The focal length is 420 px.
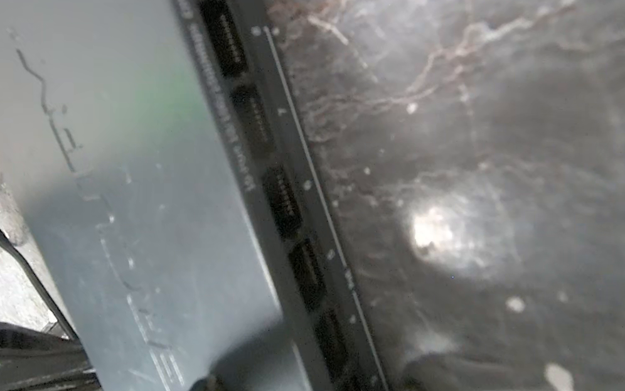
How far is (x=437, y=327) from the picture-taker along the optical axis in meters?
0.086

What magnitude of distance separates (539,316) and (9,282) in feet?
1.000

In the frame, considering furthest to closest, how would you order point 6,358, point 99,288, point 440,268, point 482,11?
point 6,358 > point 99,288 > point 440,268 > point 482,11

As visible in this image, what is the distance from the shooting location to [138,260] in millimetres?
96

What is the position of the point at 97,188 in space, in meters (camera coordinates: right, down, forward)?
(-0.048, -0.002, 0.095)

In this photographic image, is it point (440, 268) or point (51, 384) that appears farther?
point (51, 384)

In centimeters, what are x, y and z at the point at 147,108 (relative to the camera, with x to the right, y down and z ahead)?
(-3.0, -1.5, 7.5)

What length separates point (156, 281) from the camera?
0.095 m

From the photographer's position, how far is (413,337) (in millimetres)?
91

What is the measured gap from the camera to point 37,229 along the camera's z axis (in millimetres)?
122

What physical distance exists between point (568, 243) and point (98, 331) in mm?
120

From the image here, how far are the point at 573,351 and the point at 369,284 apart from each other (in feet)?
0.123

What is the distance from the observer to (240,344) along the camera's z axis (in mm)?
86

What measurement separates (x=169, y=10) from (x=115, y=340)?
0.091 metres

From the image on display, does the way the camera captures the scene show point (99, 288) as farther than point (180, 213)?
Yes

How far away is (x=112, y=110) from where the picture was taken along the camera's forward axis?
0.081 meters

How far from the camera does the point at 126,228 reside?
94 mm

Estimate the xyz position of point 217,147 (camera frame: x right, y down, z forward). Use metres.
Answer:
(-0.016, -0.008, 0.069)

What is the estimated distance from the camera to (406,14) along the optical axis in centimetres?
6.5

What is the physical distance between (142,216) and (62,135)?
2.8 cm

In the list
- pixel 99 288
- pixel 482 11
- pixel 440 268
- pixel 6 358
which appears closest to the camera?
pixel 482 11

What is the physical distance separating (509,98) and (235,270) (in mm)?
53

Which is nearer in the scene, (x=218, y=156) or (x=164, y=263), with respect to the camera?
(x=218, y=156)
